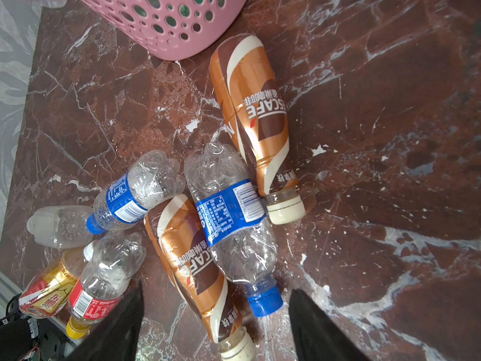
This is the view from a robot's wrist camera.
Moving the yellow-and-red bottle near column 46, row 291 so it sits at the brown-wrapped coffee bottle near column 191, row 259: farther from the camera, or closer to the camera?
closer
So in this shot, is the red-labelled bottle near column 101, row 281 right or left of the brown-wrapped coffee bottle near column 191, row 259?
left
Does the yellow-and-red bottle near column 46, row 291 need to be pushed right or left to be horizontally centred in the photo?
right
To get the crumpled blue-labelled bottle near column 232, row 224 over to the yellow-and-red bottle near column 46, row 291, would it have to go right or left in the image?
left
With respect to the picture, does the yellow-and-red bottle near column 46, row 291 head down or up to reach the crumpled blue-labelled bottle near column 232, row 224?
up
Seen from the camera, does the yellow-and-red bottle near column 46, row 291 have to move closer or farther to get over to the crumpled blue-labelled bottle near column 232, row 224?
closer
